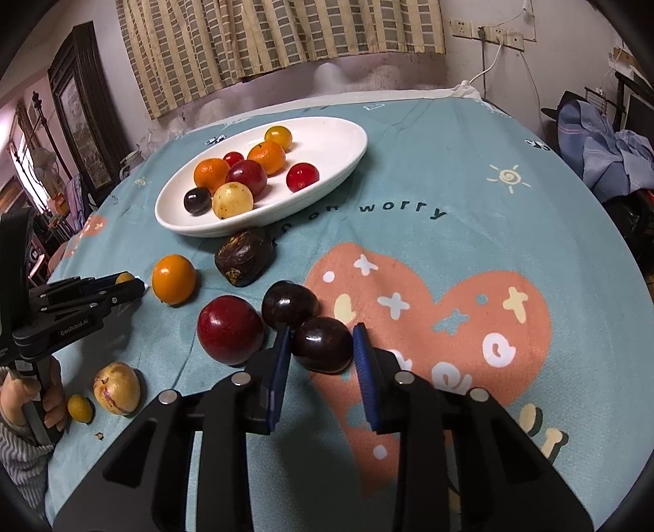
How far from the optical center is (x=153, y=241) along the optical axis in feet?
0.825

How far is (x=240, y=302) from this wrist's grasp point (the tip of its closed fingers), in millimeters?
51

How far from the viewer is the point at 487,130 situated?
244 mm

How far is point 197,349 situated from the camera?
146 millimetres

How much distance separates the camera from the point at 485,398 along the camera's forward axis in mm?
59

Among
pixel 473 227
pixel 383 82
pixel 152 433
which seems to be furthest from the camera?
pixel 383 82

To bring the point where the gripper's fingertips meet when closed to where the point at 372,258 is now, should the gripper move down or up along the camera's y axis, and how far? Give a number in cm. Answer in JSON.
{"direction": "up", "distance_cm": 4.2}

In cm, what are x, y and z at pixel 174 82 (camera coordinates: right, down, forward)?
(-72.3, -89.6, 80.4)

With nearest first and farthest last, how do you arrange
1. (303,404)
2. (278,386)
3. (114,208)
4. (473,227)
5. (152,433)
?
(152,433), (278,386), (303,404), (473,227), (114,208)

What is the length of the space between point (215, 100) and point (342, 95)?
84.5 centimetres

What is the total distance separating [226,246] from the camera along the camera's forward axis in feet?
0.584

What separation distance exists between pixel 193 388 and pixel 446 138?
34.7 centimetres

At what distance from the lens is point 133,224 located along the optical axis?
30.1 centimetres

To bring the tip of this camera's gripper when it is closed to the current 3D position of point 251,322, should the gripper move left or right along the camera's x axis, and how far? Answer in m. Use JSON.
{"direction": "left", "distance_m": 0.039}

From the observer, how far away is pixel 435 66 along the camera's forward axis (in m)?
0.697

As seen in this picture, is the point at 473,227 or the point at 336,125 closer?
the point at 473,227

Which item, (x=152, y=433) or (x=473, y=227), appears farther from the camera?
(x=473, y=227)

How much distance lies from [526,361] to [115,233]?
0.481 m

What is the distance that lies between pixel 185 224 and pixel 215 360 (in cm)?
17.2

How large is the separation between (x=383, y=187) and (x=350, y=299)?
0.396 feet

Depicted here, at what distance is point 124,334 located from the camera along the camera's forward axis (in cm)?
16.7

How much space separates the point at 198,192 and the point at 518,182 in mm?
316

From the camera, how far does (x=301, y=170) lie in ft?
0.685

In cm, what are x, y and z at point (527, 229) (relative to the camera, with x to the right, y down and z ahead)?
(14.5, -2.7, 13.5)

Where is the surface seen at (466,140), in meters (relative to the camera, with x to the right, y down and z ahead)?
(0.169, -0.150, 0.235)

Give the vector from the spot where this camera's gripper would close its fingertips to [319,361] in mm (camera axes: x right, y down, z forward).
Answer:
(-3, 8, -17)

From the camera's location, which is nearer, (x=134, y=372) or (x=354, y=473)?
(x=354, y=473)
